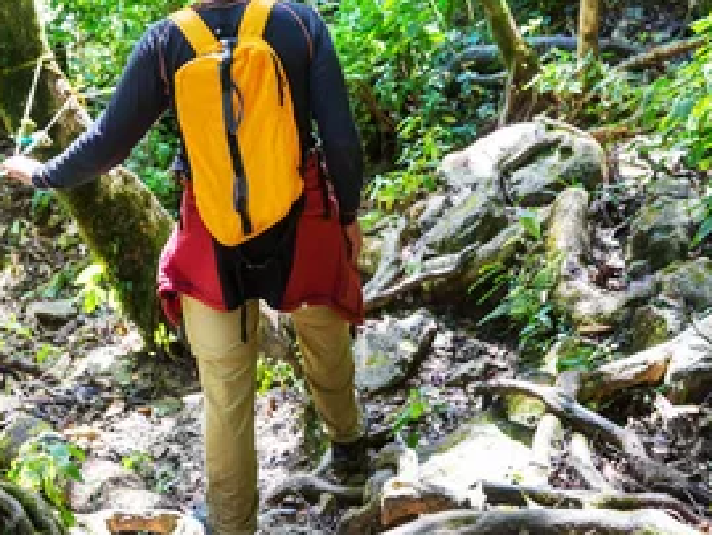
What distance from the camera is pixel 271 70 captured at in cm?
371

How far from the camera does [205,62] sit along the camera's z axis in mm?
3678

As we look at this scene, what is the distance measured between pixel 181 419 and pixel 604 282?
211 cm

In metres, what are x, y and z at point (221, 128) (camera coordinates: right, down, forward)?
(-0.43, -0.45, 3.74)

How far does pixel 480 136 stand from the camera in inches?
311

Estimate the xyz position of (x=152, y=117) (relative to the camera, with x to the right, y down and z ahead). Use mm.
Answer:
(-689, -505, 3923)

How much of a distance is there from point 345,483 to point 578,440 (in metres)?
1.01

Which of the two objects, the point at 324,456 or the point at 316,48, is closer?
the point at 316,48

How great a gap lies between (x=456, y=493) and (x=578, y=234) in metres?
2.19

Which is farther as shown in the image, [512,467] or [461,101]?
[461,101]

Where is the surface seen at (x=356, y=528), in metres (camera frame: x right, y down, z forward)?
(0.00, 0.90, 4.18)

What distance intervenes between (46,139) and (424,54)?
3566 millimetres

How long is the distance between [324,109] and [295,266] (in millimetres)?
565

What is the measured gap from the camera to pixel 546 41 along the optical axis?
8113 mm

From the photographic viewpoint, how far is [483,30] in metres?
8.93

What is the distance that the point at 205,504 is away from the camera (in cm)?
462

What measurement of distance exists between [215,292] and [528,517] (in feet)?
4.24

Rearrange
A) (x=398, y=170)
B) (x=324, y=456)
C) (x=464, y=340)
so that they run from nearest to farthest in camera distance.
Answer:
1. (x=324, y=456)
2. (x=464, y=340)
3. (x=398, y=170)

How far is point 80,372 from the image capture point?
20.6 ft

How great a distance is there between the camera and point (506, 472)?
4.07 metres

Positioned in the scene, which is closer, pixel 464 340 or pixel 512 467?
pixel 512 467

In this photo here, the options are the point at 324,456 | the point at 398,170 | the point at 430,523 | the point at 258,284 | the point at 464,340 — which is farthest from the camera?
the point at 398,170

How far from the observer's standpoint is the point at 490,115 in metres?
8.01
